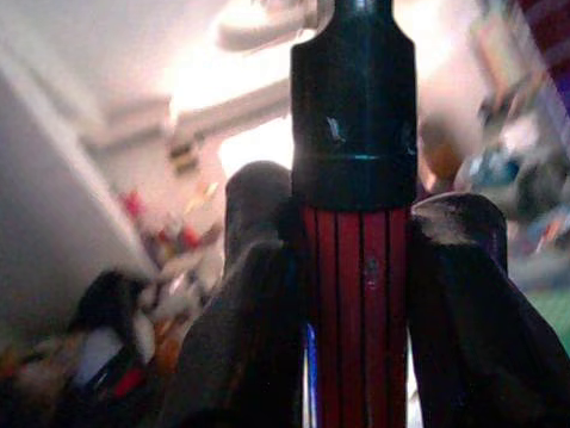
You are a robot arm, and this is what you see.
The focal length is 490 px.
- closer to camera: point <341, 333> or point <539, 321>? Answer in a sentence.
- Point <539, 321> is nearer the lens.
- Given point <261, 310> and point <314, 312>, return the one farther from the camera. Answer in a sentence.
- That's point <314, 312>.
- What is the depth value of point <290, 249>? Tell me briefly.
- Close to 7.4 centimetres.
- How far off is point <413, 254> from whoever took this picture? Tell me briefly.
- Looks like 8.5 centimetres.
